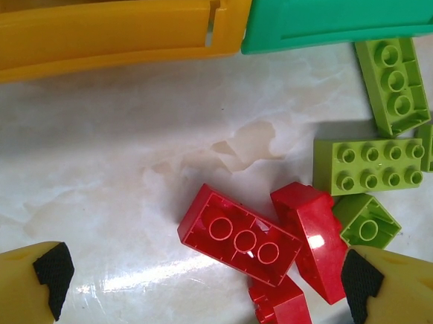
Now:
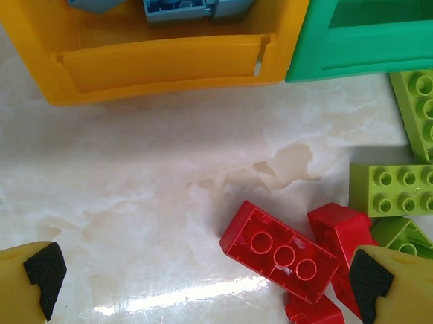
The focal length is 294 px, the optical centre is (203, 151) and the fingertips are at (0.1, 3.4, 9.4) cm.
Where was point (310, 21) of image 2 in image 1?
out of view
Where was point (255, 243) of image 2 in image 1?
[214, 229]
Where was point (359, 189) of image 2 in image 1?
[323, 167]
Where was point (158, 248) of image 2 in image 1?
[111, 239]
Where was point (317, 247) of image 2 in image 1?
[279, 229]
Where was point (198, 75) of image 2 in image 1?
[140, 46]
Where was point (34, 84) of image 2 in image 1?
out of view
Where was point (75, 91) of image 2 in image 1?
out of view
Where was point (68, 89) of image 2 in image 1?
out of view
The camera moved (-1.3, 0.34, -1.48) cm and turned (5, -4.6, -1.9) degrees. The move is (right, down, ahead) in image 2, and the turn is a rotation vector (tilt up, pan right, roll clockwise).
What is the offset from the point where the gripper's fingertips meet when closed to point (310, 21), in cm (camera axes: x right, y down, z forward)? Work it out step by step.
Same point in image 1: out of view, so can't triangulate
Estimated depth ≈ 12.7 cm
Right of the camera = (x - centre x) × depth / focal length = (310 - 203) × 12.7 / 294 = 4.6 cm
Down from the camera = (y - centre y) × depth / focal length = (21 - 151) × 12.7 / 294 = -5.6 cm
From the fingertips = (right, down, depth) - fingertips = (4.6, -5.6, 12.7) - (0.1, 3.4, 9.4) = (4.5, -9.0, 3.3) cm
Between the fingers? no
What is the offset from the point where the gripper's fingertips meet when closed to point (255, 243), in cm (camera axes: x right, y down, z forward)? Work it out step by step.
Same point in image 1: (214, 229)
Lens distortion: small
Corrected for the turn = (214, 229) rotated by (-5, 4.6, 1.9) degrees = (235, 258)
Disparity in x = 235 - 255 = -20 px
Pixels from centre = 235 - 203 = 32 px
Depth = (focal length × move right - pixels from centre × move ahead) / disparity = (294 × (-1.3) - 32 × (-1.48)) / (-20) = (-382.2 - (-47.36)) / (-20) = -334.84 / (-20) = 16.7 cm
Right of the camera = (x - centre x) × depth / focal length = (255 - 203) × 16.7 / 294 = 3.0 cm
Down from the camera = (y - centre y) × depth / focal length = (243 - 151) × 16.7 / 294 = 5.2 cm
From the fingertips = (right, down, depth) - fingertips = (3.0, 5.2, 16.7) - (0.1, 3.4, 9.4) = (2.9, 1.8, 7.3) cm
Between the fingers? no
